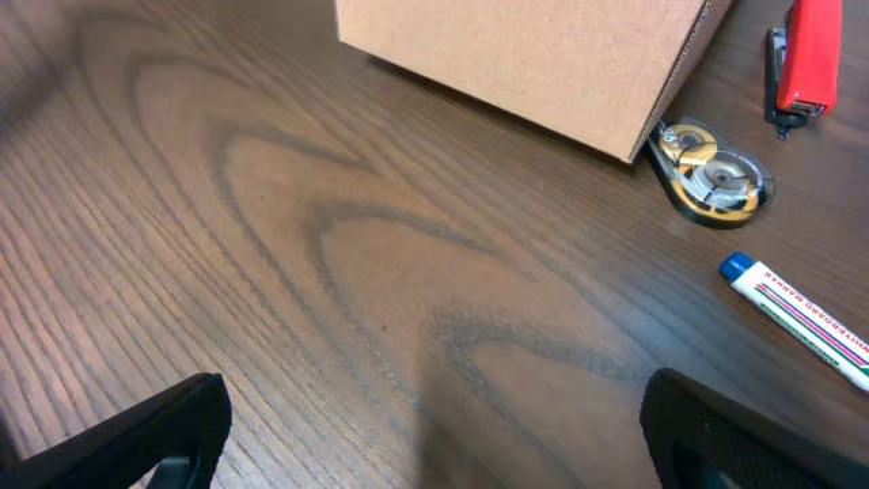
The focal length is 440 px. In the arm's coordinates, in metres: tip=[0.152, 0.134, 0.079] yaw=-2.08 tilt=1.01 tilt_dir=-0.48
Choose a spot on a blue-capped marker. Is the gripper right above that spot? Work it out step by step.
Blue-capped marker: pixel (807, 321)
Going straight down, the gripper lands at: (442, 459)
Offset right in the picture ~ 0.152 m
Offset up in the picture ~ 0.049 m
Picture right, in the arm's axes = (cos(yaw), sin(yaw)) = (cos(-2.08), sin(-2.08)) = (-0.487, -0.873)
Picture up, in the arm's axes = (-sin(yaw), cos(yaw)) = (0.873, -0.487)
Move = offset right * picture right + offset up * picture up = 0.152 * (-0.487, -0.873) + 0.049 * (0.873, -0.487) = (-0.031, -0.157) m
Target = tip + move = (0.152, 0.134) + (-0.031, -0.157) = (0.121, -0.023) m
Length of the move = sqrt((-0.031)**2 + (-0.157)**2) = 0.160 m
Lined up (within 0.02 m)? 0.160 >= 0.02, so no
